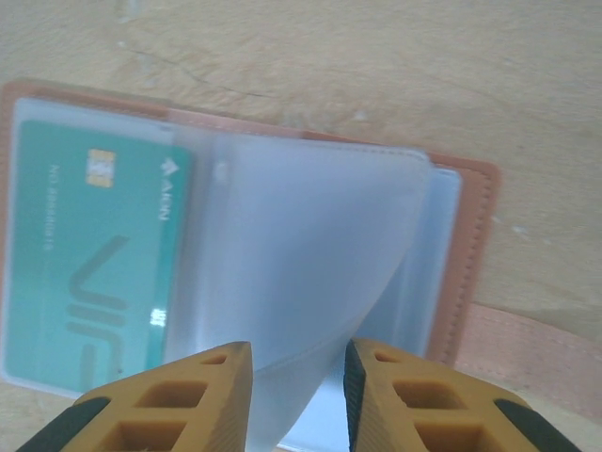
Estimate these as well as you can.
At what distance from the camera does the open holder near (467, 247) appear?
109 millimetres
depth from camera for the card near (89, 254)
115 millimetres
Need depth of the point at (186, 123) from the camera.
115 millimetres
